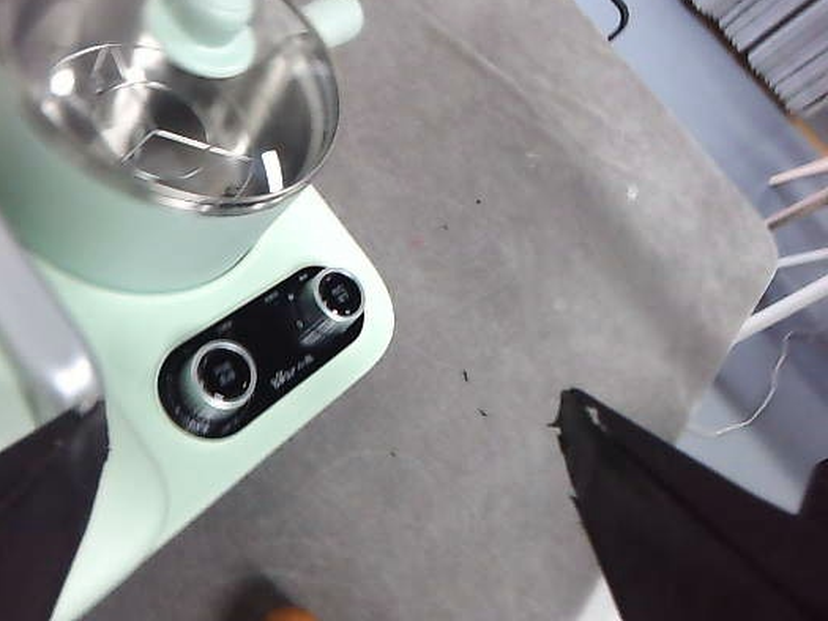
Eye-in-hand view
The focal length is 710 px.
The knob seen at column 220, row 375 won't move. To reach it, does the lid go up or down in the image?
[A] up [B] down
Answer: B
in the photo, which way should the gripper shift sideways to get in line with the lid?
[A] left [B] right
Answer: A
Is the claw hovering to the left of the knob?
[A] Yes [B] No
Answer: B
